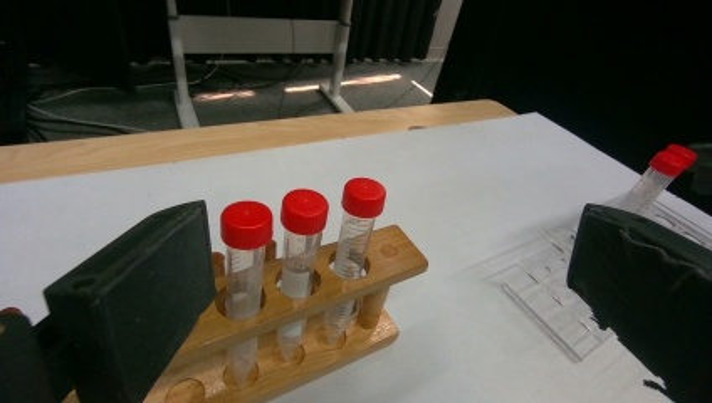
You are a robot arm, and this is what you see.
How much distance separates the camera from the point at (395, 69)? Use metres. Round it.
Roughly 2.5 m.

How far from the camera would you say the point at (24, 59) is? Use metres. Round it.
I'd estimate 1.5 m.

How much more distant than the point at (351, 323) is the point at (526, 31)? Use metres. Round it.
My estimate is 1.0 m.

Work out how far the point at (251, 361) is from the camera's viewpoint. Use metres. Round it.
Close to 0.2 m.

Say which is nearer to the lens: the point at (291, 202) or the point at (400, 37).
That's the point at (291, 202).

